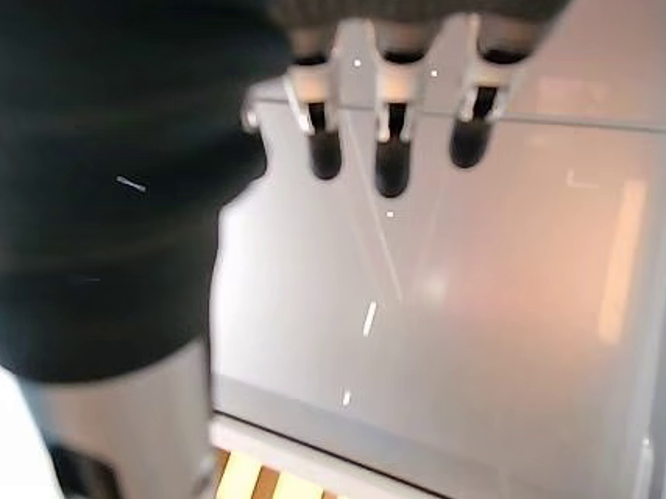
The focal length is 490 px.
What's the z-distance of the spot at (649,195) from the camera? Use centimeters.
About 51.1 centimeters.
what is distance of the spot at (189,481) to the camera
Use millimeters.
It's roughly 78 millimeters from the lens.
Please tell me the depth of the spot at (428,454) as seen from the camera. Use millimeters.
450 millimeters or so.
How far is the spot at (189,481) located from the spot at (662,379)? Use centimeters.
Close to 50.8 centimeters.
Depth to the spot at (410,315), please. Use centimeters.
Approximately 51.3 centimeters.
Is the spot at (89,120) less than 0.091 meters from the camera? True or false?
True.
